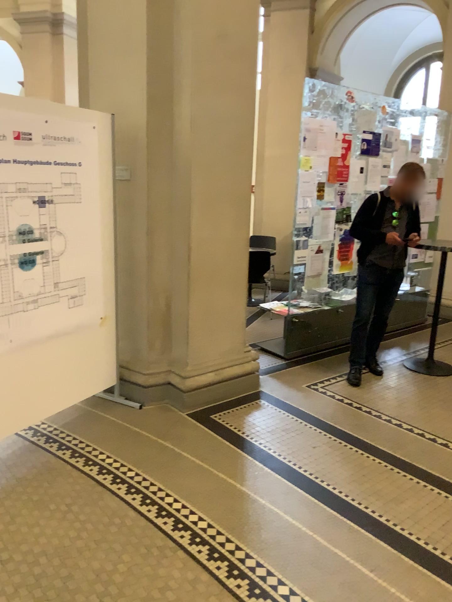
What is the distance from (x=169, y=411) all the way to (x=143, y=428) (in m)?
0.28

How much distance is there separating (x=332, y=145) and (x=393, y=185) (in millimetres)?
686

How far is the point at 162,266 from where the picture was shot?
11.3 ft

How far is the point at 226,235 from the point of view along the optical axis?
3.50 meters

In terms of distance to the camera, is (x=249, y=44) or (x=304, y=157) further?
(x=304, y=157)

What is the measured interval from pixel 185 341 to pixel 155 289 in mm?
419

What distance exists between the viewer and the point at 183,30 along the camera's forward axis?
3.03 meters

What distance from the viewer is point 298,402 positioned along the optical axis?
3.66 m

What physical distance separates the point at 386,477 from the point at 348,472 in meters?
0.20

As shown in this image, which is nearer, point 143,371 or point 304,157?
point 143,371

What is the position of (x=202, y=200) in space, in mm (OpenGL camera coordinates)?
(-163, 662, -3328)

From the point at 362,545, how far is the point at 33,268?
7.05ft

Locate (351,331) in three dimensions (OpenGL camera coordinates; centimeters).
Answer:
(115, -30, -465)

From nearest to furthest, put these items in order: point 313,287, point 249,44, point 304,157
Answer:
point 249,44 → point 304,157 → point 313,287

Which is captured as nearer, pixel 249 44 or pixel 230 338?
pixel 249 44

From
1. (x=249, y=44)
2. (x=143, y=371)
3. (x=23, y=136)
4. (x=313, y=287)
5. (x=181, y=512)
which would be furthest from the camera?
(x=313, y=287)

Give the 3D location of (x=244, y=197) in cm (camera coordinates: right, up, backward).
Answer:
(13, 72, -351)

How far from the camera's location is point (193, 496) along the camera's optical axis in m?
2.50

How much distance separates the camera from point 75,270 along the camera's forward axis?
9.95 ft

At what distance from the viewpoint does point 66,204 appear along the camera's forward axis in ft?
9.47

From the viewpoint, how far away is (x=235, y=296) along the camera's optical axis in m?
3.67

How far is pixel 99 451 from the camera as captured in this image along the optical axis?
2879 mm

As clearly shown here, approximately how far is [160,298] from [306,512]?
1.73 meters
